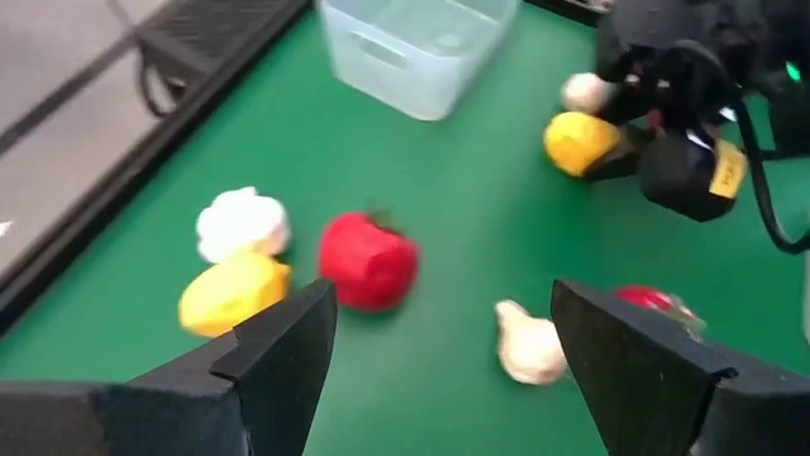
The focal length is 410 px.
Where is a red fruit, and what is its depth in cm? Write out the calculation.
Position in the image: (367, 255)
Edges: (322, 239), (407, 290)
Size in the image = √((407 - 322)² + (290 - 239)²) = 99 px
True size ≈ 6.5 cm
Distance from the camera = focal length × true size / size in the image = 410 × 6.5 / 99 = 26.9 cm
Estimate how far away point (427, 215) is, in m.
0.346
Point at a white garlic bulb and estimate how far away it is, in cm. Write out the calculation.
Position in the image: (529, 347)
Edges: (529, 315), (533, 384)
Size in the image = √((533 - 529)² + (384 - 315)²) = 69 px
True size ≈ 4.4 cm
Distance from the camera = focal length × true size / size in the image = 410 × 4.4 / 69 = 26.1 cm
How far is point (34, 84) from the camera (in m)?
1.490
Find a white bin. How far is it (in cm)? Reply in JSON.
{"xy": [377, 36], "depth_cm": 32.6}
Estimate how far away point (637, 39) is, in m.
0.240
